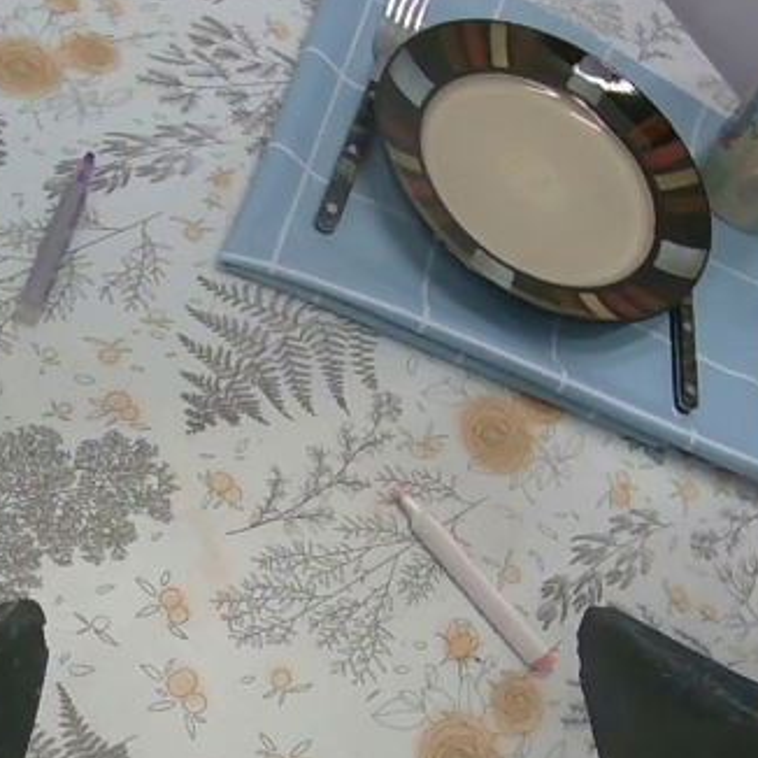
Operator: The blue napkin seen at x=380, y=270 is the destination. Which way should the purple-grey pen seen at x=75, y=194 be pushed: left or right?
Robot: Right.
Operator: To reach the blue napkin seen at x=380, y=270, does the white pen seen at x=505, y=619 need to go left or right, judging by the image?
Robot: Left.
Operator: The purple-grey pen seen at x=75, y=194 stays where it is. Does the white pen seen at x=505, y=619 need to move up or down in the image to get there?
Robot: Up.
